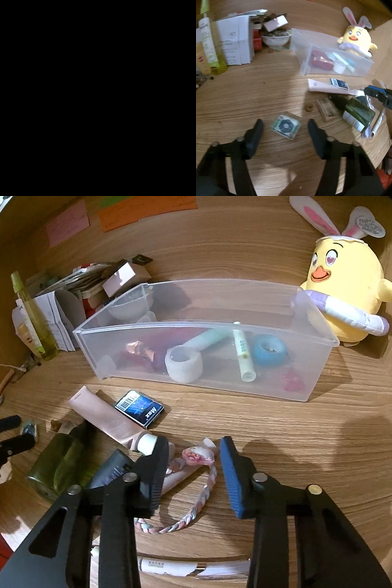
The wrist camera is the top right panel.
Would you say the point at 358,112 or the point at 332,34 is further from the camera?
the point at 332,34

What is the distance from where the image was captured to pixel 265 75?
0.19 meters

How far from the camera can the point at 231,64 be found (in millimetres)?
198

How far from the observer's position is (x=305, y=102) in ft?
0.53

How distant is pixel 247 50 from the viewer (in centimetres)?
18.3

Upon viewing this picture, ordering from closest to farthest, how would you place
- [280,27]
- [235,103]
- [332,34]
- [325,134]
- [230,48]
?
[325,134] < [235,103] < [230,48] < [280,27] < [332,34]

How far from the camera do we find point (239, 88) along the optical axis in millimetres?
161

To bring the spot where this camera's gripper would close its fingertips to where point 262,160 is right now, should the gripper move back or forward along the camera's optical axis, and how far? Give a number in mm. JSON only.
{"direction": "back", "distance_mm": 36}

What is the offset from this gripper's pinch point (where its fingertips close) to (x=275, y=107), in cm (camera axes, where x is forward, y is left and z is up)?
(1.8, 1.7, 2.0)

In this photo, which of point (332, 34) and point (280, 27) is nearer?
point (280, 27)

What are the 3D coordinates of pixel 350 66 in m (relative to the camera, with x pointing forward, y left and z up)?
(0.212, -0.157, 0.086)

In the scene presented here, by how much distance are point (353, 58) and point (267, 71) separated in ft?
0.73

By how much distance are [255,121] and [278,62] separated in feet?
0.55

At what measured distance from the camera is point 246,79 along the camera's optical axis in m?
0.18

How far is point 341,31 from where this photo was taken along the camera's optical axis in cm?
34.9

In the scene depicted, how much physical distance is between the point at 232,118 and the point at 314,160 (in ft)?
0.46

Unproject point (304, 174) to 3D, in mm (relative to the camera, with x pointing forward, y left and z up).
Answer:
(89, -17, -99)

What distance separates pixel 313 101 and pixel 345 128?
7.9cm

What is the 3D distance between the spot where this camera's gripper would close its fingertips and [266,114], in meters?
0.03

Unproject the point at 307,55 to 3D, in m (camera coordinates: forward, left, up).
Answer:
(0.166, -0.027, 0.081)

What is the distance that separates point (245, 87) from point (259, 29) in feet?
0.60

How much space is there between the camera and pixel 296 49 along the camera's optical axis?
0.24 m

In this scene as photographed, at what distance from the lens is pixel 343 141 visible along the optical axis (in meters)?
0.12

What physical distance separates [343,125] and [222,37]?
31.9cm

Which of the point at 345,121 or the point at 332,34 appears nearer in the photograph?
the point at 345,121

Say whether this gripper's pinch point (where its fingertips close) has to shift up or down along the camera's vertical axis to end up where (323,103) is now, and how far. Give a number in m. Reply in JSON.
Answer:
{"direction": "up", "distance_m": 0.025}

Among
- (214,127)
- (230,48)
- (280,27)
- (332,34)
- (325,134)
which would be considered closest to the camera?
(325,134)
